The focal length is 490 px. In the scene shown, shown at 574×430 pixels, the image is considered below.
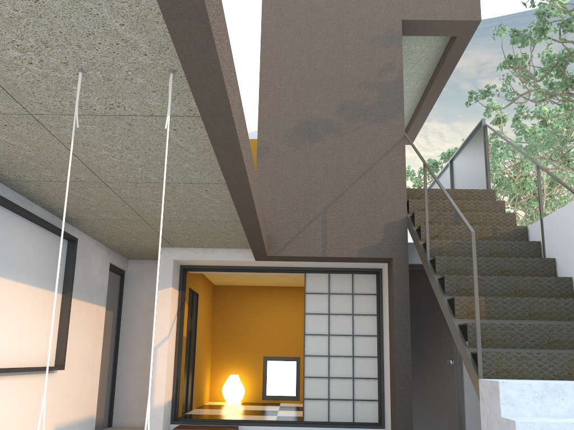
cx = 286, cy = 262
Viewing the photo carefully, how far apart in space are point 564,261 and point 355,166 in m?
2.43

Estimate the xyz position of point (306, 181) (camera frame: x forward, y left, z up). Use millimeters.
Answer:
(5764, -225, 940)

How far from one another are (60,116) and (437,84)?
20.7ft

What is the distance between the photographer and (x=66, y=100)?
8.35 feet

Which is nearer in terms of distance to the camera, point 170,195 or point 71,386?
point 170,195

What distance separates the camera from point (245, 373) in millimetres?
8742

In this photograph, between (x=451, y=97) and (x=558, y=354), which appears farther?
(x=451, y=97)

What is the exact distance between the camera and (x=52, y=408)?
468cm

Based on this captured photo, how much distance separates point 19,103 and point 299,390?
7.03 meters

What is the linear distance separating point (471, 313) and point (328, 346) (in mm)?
2437

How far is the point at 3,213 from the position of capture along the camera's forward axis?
3.80 metres

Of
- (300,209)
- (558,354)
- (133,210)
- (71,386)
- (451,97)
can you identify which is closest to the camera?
(558,354)

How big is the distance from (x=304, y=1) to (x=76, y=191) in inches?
158

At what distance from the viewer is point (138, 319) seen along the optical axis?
6602 millimetres

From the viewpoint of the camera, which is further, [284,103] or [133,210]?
[284,103]

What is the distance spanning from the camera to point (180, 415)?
254 inches

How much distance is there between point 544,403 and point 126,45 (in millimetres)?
3044

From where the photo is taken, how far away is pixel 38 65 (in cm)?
224

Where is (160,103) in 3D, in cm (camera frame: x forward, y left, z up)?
(256, 66, 82)

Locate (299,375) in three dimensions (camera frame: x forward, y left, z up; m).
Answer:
(8.74, -0.21, -2.02)

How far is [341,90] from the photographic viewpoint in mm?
5980

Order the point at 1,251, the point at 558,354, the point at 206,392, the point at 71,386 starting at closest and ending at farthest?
the point at 558,354, the point at 1,251, the point at 71,386, the point at 206,392

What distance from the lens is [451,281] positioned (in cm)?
430
